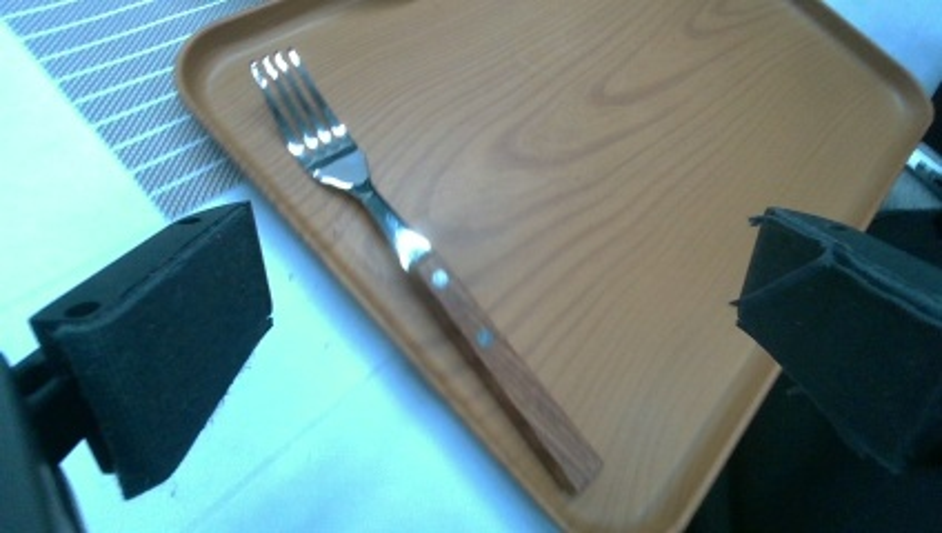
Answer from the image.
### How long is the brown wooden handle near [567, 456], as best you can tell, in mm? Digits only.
102

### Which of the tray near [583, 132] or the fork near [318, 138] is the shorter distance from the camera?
fork

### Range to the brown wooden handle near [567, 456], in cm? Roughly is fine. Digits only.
17

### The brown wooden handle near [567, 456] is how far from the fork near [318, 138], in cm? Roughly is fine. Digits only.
16

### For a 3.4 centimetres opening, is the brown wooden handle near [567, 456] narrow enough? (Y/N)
Y

